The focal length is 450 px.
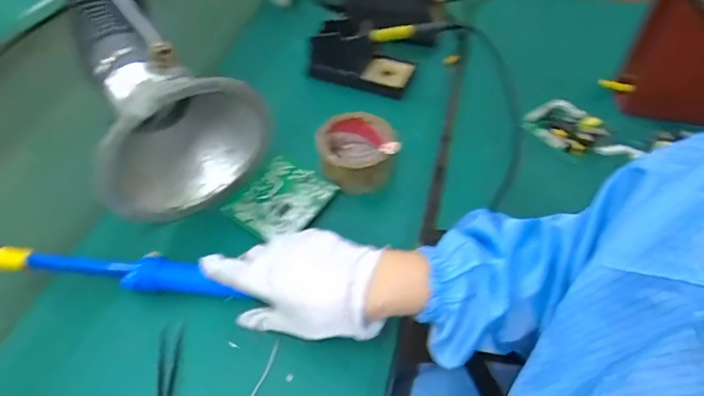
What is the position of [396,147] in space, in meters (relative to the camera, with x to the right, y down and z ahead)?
(0.049, -0.056, 0.500)

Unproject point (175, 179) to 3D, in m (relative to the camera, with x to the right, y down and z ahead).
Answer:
(-0.196, -0.020, 0.505)

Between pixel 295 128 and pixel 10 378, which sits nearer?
pixel 10 378

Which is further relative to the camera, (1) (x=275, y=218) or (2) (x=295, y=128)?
(2) (x=295, y=128)

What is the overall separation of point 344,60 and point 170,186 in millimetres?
313

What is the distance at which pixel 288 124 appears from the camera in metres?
0.719

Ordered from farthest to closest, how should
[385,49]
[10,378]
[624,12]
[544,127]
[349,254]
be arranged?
[624,12] > [385,49] > [544,127] > [10,378] > [349,254]

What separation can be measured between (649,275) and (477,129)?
1.354 ft

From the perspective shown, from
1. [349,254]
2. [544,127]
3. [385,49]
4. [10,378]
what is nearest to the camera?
[349,254]

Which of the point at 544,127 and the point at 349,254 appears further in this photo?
the point at 544,127

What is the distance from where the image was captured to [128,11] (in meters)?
0.481

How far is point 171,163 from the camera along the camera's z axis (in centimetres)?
50.4

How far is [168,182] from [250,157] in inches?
3.83

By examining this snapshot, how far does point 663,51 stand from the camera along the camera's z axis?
89.5 cm

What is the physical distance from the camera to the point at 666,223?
253 millimetres

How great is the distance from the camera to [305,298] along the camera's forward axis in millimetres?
366

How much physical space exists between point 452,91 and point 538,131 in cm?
13.0

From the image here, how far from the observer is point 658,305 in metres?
0.250

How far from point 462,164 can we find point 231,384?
0.464m

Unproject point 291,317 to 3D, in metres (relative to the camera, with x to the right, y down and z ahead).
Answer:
(-0.051, 0.101, 0.382)

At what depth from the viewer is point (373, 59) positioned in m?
0.698

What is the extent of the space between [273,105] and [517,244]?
46.5 centimetres

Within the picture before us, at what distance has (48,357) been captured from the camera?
1.483ft
